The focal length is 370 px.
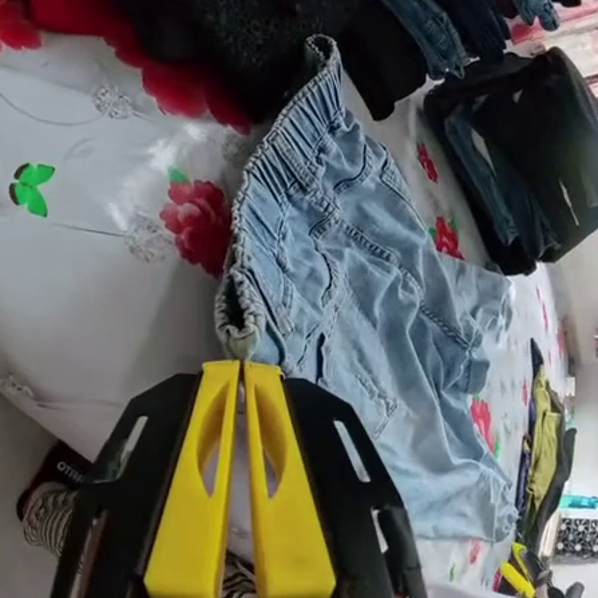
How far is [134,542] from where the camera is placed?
0.185 feet

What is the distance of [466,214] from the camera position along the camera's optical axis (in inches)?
32.47

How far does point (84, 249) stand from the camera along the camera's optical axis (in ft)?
0.692

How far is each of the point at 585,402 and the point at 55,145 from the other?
2.993m

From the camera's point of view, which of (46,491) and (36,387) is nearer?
(36,387)

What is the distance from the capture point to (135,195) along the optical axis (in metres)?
0.247

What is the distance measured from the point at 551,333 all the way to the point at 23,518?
7.310ft

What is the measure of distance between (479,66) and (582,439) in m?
2.415

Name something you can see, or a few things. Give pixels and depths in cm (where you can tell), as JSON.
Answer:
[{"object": "light blue jeans", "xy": [363, 300]}, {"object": "white flowered cover", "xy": [4, 153], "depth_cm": 18.2}]

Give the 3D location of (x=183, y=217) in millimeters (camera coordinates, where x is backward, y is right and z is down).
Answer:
(-275, -85, -64)

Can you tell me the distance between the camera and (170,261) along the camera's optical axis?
25.5 centimetres

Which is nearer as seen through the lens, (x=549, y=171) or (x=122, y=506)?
(x=122, y=506)

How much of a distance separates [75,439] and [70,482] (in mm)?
696

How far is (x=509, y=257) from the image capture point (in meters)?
0.870

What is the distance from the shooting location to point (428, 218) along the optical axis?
25.04 inches

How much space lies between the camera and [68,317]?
0.646ft

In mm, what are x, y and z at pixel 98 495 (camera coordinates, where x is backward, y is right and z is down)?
(-64, -42, 41)

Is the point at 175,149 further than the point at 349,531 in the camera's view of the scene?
Yes
